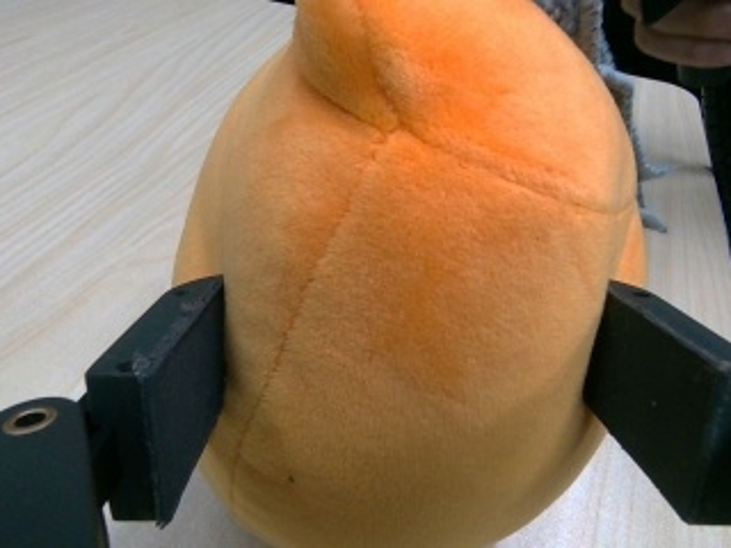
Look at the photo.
Report the depth value at the surface at (204,42).
Answer: 15.1 inches
Which is nearest the camera out of the surface at (302,348) and the surface at (85,489)?
Answer: the surface at (85,489)
Which is at a greater distance from the camera, the surface at (688,167) or the toy at (412,286)?
Answer: the surface at (688,167)
How far are the toy at (412,286) and the surface at (419,179) from each other?
Answer: 0.6 inches
At what distance from the camera does the surface at (382,357) appear?
Answer: 2.9 inches
The surface at (419,179) — depth?
Answer: 2.7 inches
